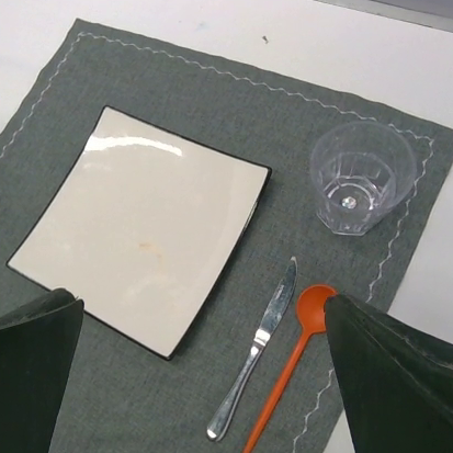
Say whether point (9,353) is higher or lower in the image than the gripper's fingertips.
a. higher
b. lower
b. lower
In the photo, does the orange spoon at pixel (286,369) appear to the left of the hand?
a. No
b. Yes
a. No
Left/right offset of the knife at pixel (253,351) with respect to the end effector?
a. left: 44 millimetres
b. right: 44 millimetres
b. right: 44 millimetres
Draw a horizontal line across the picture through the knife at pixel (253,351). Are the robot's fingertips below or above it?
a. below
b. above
b. above
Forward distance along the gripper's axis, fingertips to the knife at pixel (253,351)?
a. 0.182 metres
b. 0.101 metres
b. 0.101 metres
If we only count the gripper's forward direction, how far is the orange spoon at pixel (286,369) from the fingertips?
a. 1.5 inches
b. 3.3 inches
b. 3.3 inches
